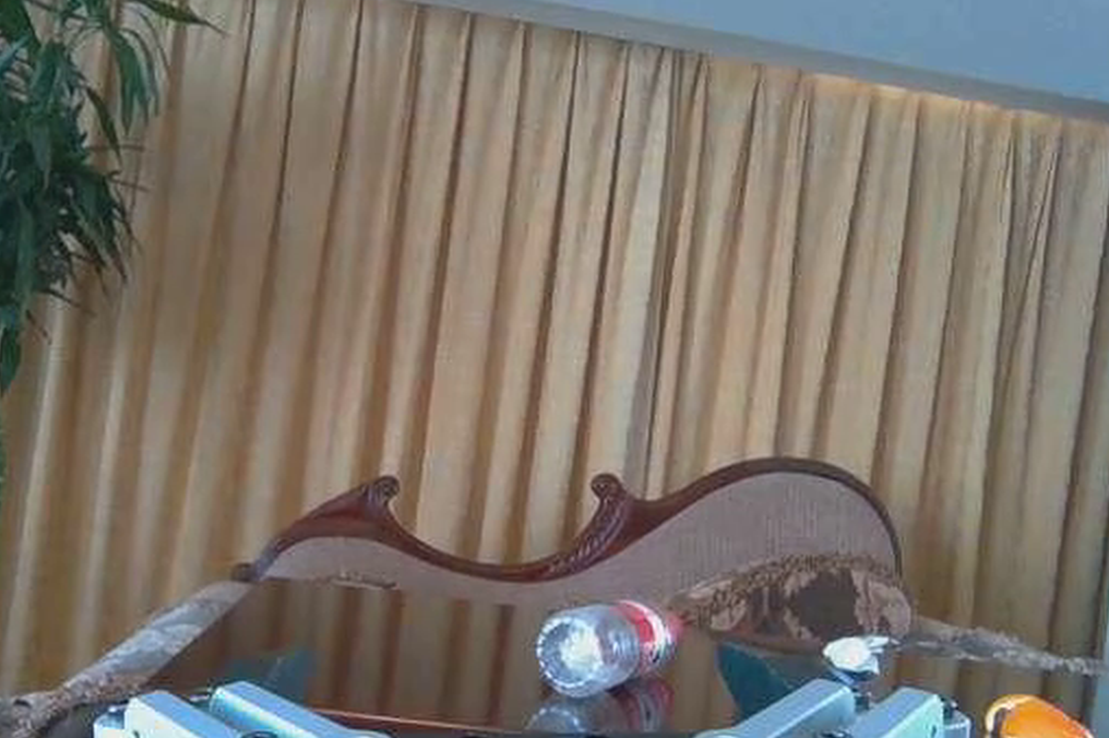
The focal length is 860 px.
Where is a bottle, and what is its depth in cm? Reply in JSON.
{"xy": [592, 647], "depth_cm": 61.9}
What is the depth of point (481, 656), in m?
0.721
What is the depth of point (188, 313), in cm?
262.6
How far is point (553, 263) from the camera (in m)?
2.717
